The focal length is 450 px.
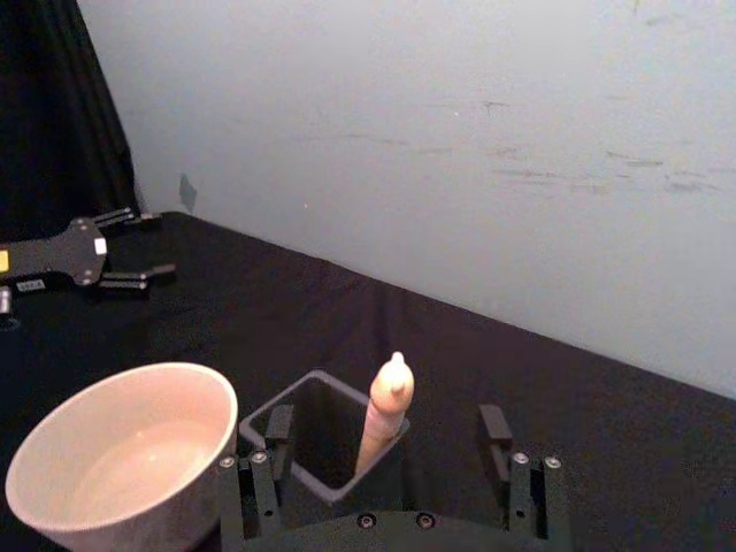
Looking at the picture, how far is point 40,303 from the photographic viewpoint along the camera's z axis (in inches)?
23.12

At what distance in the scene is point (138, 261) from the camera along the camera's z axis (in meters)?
0.698

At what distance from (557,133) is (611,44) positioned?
2.89 inches

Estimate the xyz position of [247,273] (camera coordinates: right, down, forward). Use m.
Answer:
(-0.162, -0.005, 0.625)

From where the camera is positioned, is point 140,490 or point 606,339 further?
point 606,339

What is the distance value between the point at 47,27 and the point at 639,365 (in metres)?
1.052

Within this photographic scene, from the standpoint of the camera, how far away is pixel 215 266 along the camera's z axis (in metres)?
0.654

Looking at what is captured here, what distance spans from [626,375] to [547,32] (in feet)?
0.958

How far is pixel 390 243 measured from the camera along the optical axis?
555 mm

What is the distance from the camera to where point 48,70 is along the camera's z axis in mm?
837

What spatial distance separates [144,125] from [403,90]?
618 millimetres

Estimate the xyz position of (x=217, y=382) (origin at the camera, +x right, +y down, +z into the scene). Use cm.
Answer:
(-10.4, 7.5, 31.9)

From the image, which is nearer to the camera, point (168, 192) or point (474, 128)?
point (474, 128)

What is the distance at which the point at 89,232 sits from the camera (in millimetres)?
403

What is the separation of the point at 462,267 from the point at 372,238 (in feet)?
0.425

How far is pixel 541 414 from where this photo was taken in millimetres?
359

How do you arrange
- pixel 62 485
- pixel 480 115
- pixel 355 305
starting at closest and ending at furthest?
pixel 62 485 < pixel 480 115 < pixel 355 305

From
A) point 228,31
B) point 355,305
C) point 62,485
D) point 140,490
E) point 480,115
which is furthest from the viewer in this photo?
point 228,31

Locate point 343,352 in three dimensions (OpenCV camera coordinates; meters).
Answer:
(-0.022, 0.076, 0.451)

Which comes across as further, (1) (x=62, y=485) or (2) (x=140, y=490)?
(2) (x=140, y=490)

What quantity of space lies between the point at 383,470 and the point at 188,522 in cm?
13.7

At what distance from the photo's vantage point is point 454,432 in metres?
0.352

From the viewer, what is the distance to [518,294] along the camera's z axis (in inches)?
18.30
